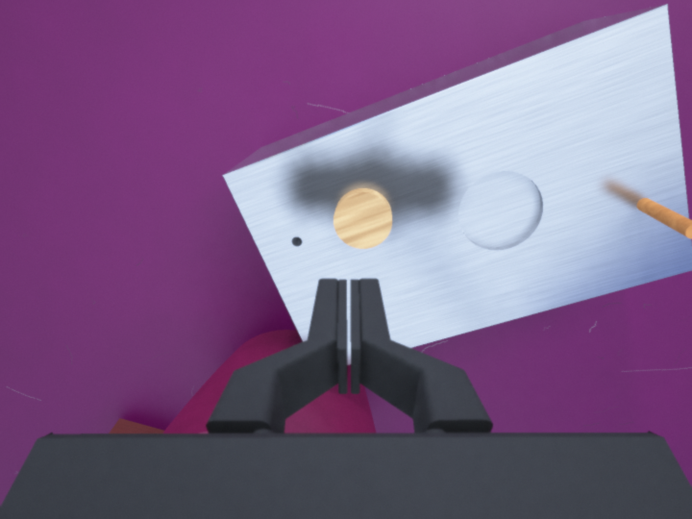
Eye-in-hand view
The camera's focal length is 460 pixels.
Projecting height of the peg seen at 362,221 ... 0.008 m
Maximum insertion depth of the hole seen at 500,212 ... 0.004 m
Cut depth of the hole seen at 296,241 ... 0.009 m
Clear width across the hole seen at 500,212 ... 0.037 m
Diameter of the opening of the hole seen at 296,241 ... 0.005 m
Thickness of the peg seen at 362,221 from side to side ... 0.026 m
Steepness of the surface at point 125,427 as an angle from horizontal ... 90°
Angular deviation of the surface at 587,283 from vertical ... 90°
